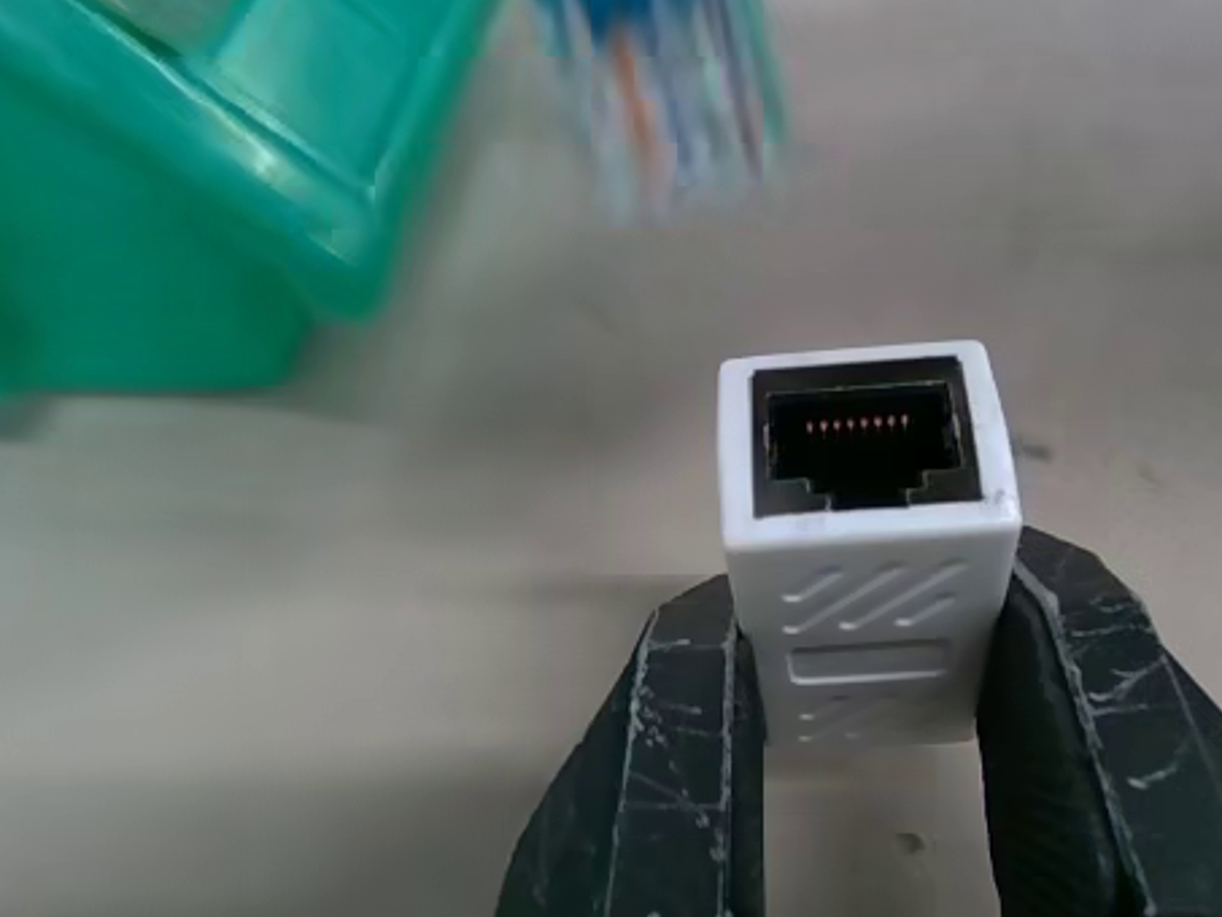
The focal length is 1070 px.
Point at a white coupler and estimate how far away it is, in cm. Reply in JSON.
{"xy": [864, 524], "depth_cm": 7.6}
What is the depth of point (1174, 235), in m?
0.146
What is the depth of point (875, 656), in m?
0.086
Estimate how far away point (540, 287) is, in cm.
14.8
